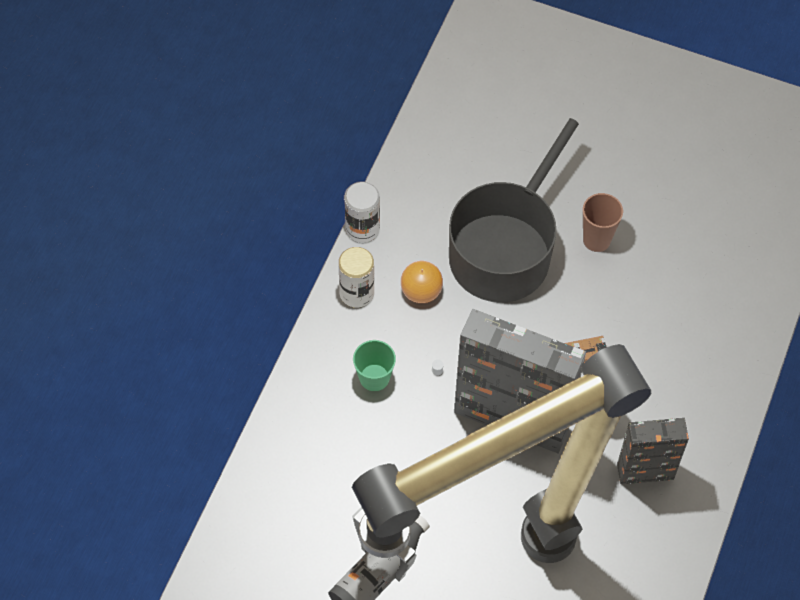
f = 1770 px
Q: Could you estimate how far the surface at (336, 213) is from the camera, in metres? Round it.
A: 4.5 m from the camera.
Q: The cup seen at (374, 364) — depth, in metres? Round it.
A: 3.3 m or so.
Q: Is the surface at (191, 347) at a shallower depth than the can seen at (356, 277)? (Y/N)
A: N
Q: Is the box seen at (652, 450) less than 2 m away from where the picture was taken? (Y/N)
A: N
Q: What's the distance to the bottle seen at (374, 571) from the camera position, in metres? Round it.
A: Somewhere near 2.8 m.
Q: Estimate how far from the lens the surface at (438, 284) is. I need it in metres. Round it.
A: The camera is 3.3 m from the surface at (438, 284).
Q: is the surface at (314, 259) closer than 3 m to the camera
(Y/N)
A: N
